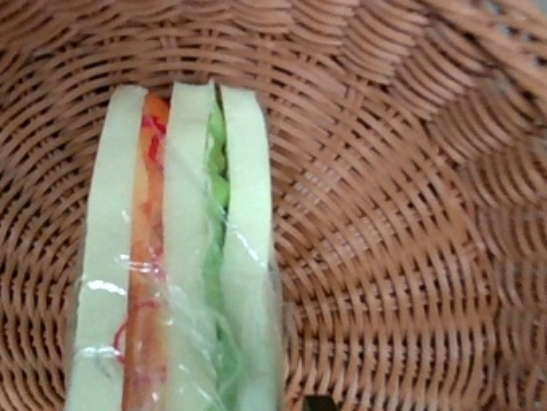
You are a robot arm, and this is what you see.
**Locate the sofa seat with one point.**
Not visible.

